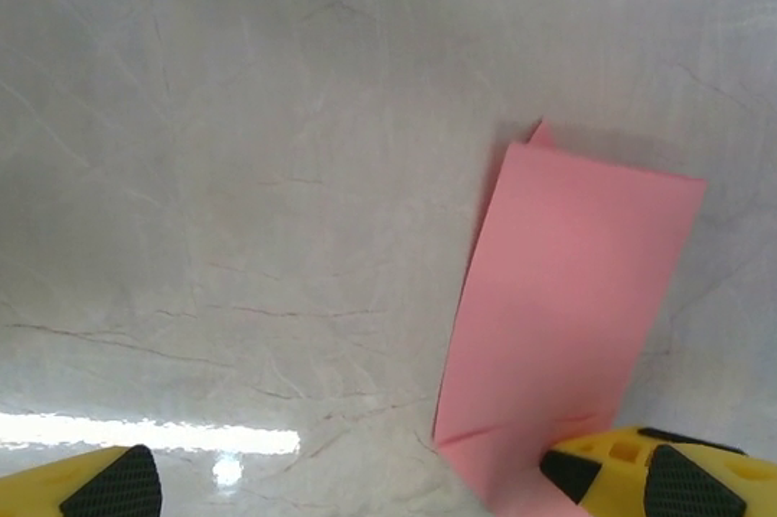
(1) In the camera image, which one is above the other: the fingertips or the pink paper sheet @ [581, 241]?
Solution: The pink paper sheet @ [581, 241]
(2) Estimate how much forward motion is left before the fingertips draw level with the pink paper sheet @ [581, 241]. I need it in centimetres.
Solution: 11.7 centimetres
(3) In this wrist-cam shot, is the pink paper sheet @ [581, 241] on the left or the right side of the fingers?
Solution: Right
